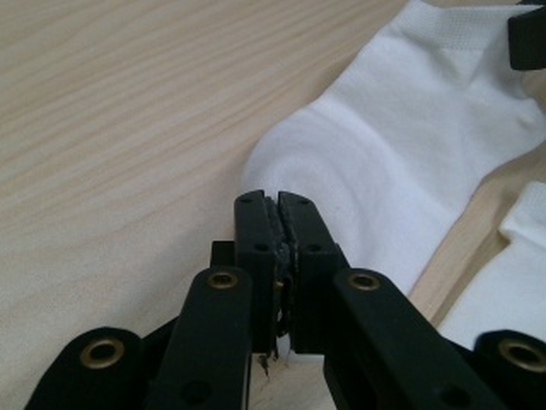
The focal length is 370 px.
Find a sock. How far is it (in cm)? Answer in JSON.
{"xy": [425, 115], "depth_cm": 16.6}
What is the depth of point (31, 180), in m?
0.137
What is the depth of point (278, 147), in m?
0.127
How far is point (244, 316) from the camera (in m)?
0.061
